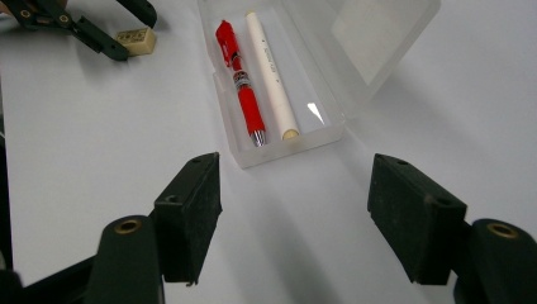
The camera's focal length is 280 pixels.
> Rejecting the object shown lower in the frame, which of the white pen at (288,128) or the red pen at (226,38) would be chosen?
The red pen.
> Pulling a blind down over this picture from the top, which disappears first: the white pen at (288,128) or the red pen at (226,38)?
The red pen.
